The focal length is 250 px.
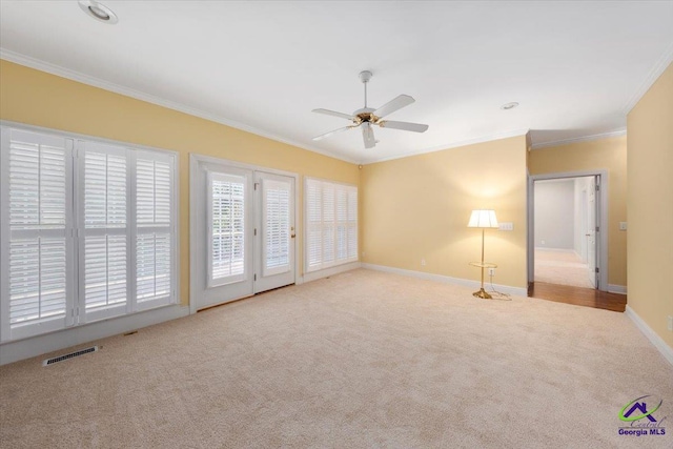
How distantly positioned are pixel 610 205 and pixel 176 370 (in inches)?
260

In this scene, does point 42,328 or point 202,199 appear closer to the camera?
point 42,328

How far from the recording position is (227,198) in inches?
146

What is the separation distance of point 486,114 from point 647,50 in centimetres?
145

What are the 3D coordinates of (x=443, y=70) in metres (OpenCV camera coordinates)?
(1.05, -1.51, 2.48)

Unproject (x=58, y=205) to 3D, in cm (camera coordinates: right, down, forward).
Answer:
(-266, -18, 242)

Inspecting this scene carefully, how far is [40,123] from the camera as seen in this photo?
2395 mm

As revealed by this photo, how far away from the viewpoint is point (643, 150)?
281 cm

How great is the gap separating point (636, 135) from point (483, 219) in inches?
73.6

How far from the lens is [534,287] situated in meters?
4.66

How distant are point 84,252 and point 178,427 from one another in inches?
82.6

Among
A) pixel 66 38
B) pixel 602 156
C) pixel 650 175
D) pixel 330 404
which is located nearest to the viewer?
pixel 330 404

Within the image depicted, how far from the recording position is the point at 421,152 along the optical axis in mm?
5281

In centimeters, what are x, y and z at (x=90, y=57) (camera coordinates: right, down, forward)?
(-227, -154, 233)

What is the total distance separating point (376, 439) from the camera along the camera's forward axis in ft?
4.81

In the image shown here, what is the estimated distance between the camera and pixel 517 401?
1.75 meters

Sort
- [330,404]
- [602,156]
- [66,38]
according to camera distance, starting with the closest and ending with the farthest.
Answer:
[330,404], [66,38], [602,156]

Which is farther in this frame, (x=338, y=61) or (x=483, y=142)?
(x=483, y=142)

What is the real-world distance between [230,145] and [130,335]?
2.70 meters

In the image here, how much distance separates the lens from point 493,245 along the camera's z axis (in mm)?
4426

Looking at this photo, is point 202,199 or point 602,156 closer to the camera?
point 202,199

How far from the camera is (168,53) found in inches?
89.6

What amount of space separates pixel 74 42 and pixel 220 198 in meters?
1.98
